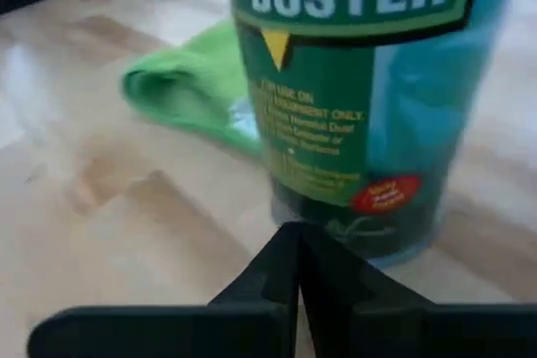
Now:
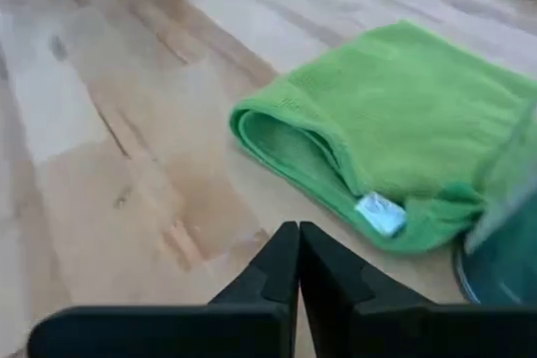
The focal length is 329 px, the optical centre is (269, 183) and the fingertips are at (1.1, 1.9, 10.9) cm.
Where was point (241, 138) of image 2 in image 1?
[135, 104]
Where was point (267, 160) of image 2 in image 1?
[163, 117]
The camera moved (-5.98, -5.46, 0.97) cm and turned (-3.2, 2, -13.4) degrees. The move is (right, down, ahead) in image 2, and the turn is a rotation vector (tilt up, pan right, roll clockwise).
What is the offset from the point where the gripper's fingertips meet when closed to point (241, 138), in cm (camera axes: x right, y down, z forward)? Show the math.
In image 1: (135, 104)
Lens distortion: small
Corrected for the turn = (135, 104) rotated by (3.2, -2, 13.4) degrees = (144, 52)
Shift in x = 144 - 241 = -97 px
Pixels from centre = 144 - 269 = -125 px
Depth = (focal length × move right - pixels from centre × move ahead) / shift = (329 × (-5.98) - (-125) × 0.97) / (-97) = (-1967.42 - (-121.25)) / (-97) = -1846.17 / (-97) = 19.0 cm
Right of the camera = (x - centre x) × depth / focal length = (241 - 269) × 19.0 / 329 = -1.6 cm
Down from the camera = (y - centre y) × depth / focal length = (138 - 183) × 19.0 / 329 = -2.6 cm
Offset = (right, down, depth) - fingertips = (-1.6, -2.6, 19.0) - (1.1, 1.9, 10.9) = (-2.7, -4.5, 8.1) cm
Between the fingers? no
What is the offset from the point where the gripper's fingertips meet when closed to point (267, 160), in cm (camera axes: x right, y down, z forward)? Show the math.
In image 1: (163, 117)
Lens distortion: small
Corrected for the turn = (163, 117) rotated by (3.2, -2, 13.4) degrees = (170, 72)
Shift in x = 170 - 267 = -97 px
Pixels from centre = 170 - 269 = -99 px
Depth = (focal length × move right - pixels from centre × move ahead) / shift = (329 × (-5.98) - (-99) × 0.97) / (-97) = (-1967.42 - (-96.03)) / (-97) = -1871.39 / (-97) = 19.3 cm
Right of the camera = (x - centre x) × depth / focal length = (267 - 269) × 19.3 / 329 = -0.1 cm
Down from the camera = (y - centre y) × depth / focal length = (160 - 183) × 19.3 / 329 = -1.3 cm
Offset = (right, down, depth) - fingertips = (-0.1, -1.3, 19.3) - (1.1, 1.9, 10.9) = (-1.2, -3.2, 8.4) cm
Between the fingers? no
